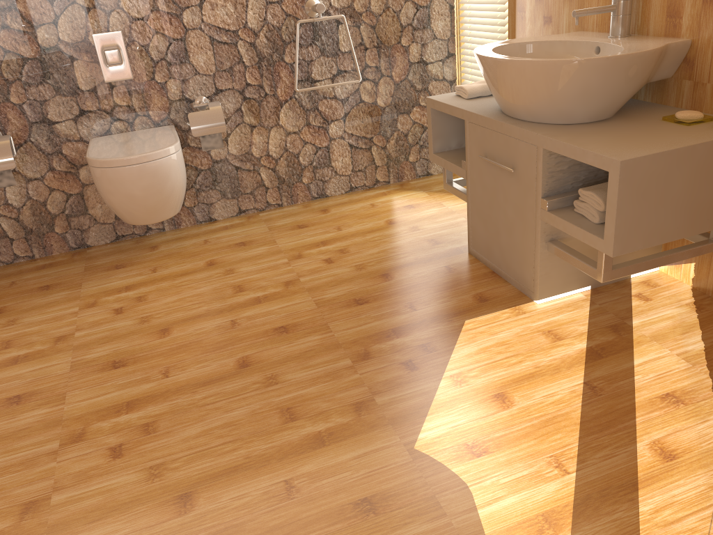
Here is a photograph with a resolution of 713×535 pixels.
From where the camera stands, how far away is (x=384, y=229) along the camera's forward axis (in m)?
2.79

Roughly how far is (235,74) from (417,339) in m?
1.62

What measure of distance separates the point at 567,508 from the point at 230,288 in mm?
1507

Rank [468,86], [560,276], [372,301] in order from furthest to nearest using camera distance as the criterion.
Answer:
1. [468,86]
2. [372,301]
3. [560,276]

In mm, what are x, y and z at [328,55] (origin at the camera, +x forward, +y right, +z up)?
(2957, -135, 1015)

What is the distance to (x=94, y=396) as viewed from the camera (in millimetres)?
1843

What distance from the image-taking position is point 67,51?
8.51 feet

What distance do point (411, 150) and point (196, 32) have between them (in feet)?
4.00

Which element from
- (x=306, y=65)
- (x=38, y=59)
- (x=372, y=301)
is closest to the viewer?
(x=372, y=301)

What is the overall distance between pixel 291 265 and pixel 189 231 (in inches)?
29.5

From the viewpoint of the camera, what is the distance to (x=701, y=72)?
1835 millimetres

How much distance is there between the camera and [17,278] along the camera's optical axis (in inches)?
107

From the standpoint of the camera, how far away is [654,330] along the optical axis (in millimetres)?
1855

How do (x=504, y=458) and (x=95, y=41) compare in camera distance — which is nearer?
(x=504, y=458)

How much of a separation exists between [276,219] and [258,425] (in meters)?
1.56

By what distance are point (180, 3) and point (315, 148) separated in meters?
0.89

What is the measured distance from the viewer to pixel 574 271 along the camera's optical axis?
206cm

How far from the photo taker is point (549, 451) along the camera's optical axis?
145cm

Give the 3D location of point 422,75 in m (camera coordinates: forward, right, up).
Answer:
(3.15, 0.34, 0.98)

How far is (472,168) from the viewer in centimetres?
228

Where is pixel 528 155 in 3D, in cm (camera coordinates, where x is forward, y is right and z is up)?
(191, 53, 35)

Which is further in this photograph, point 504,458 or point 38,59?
point 38,59

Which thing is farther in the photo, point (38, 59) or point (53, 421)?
point (38, 59)
